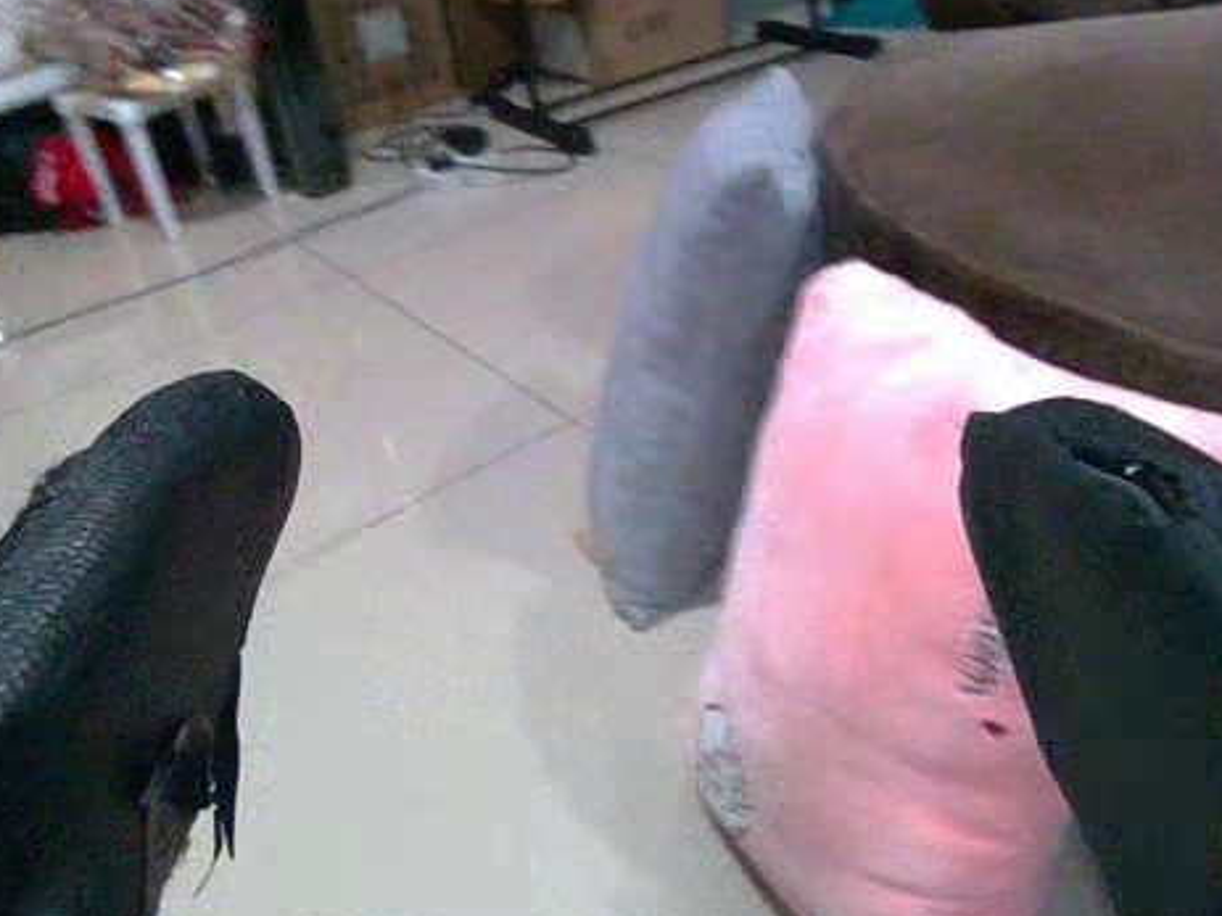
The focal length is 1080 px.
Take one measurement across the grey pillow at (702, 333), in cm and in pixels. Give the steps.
Real span ≈ 47.6 cm
Endpoints: (621, 617), (778, 69)
Span in pixels = √((778 - 621)² + (617 - 69)²) = 570 px
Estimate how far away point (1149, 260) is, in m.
0.52
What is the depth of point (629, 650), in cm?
87.6
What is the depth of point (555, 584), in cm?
95.8
